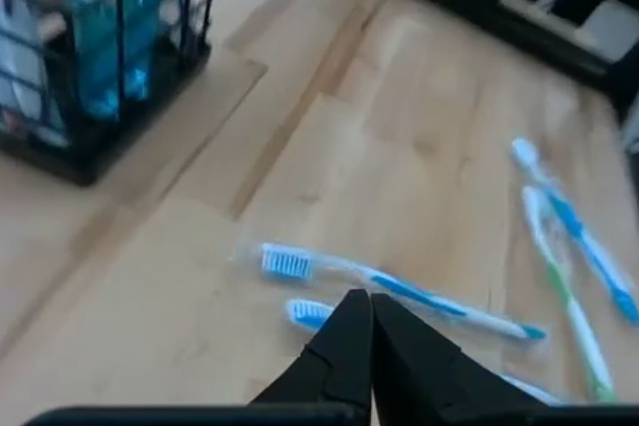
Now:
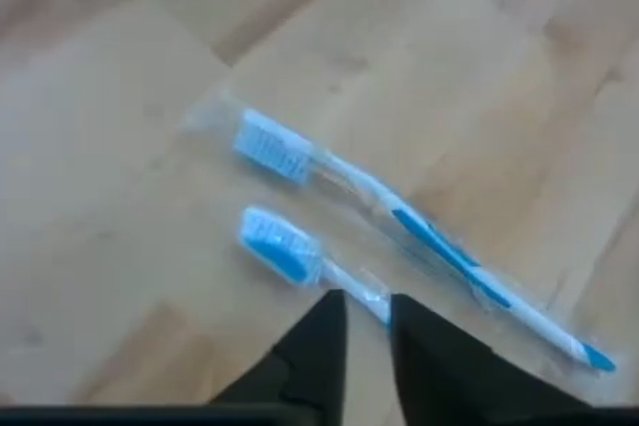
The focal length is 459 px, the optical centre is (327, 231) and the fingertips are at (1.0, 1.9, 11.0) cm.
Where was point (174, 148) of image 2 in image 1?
[223, 281]
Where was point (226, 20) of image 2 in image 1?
[226, 195]
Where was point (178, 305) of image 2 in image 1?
[264, 375]
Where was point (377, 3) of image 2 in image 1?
[311, 158]
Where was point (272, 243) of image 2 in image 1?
[311, 316]
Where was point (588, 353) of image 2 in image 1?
[526, 331]
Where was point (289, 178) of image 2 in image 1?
[302, 277]
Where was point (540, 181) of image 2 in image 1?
[449, 234]
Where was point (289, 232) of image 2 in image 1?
[318, 307]
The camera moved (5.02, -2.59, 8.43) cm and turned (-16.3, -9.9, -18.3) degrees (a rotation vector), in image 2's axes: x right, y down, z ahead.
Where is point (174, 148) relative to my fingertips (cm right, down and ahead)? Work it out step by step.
In image 1: (223, 281)
Lens distortion: small
Without the rotation = (223, 281) rotated by (16.3, 9.9, 18.3) degrees = (313, 129)
Shift in x = 313 - 174 = 139 px
Pixels from centre = 313 - 327 = -14 px
Depth = (focal length · move right - pixels from centre · move ahead) / shift = (459 · 5.02 - (-14) · 8.43) / 139 = (2304.18 - (-118.02)) / 139 = 2422.2 / 139 = 17.4 cm
Right of the camera = (x - centre x) · depth / focal length = (174 - 327) · 17.4 / 459 = -5.8 cm
Down from the camera = (y - centre y) · depth / focal length = (148 - 231) · 17.4 / 459 = -3.1 cm
From the fingertips = (right, down, depth) - fingertips = (-5.8, -3.1, 17.4) - (1.0, 1.9, 11.0) = (-6.8, -5.0, 6.4) cm
Between the fingers? no
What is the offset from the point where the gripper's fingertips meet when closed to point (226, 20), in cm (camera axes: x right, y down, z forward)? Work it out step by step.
In image 1: (226, 195)
Lens distortion: small
Without the rotation = (226, 195) rotated by (16.3, 9.9, 18.3) degrees = (340, 41)
Shift in x = 340 - 226 = 114 px
Pixels from centre = 340 - 327 = 13 px
Depth = (focal length · move right - pixels from centre · move ahead) / shift = (459 · 5.02 - 13 · 8.43) / 114 = (2304.18 - 109.59) / 114 = 2194.59 / 114 = 19.3 cm
Right of the camera = (x - centre x) · depth / focal length = (226 - 327) · 19.3 / 459 = -4.2 cm
Down from the camera = (y - centre y) · depth / focal length = (20 - 231) · 19.3 / 459 = -8.9 cm
From the fingertips = (right, down, depth) - fingertips = (-4.2, -8.9, 19.3) - (1.0, 1.9, 11.0) = (-5.2, -10.8, 8.3) cm
Between the fingers? no
